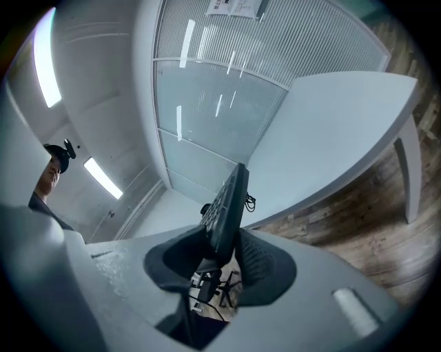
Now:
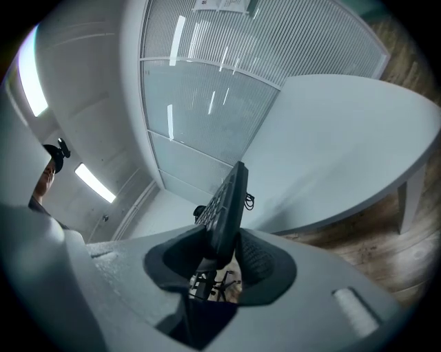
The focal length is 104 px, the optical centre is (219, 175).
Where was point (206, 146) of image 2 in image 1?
[215, 144]
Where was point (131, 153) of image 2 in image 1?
[139, 152]
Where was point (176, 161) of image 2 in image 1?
[185, 159]
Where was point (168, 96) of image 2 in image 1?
[178, 96]
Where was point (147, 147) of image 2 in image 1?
[156, 146]
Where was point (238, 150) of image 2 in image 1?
[246, 150]
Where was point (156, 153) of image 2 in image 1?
[165, 152]
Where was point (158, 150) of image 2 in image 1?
[166, 148]
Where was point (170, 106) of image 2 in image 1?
[179, 107]
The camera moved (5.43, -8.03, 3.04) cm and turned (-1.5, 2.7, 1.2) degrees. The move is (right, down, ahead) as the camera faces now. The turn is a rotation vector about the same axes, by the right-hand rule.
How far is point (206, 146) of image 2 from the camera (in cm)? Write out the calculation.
Same point in image 1: (215, 144)
Lens distortion: small
Corrected for the turn = (215, 144) rotated by (1.5, -2.7, -1.2) degrees = (209, 141)
Disparity in y = 141 - 146 = -5 px, too small to triangulate
Depth by eye ~ 163.0 cm
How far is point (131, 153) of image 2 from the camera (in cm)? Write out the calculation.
Same point in image 1: (139, 152)
Lens distortion: too large to triangulate
Depth by eye ~ 270.7 cm
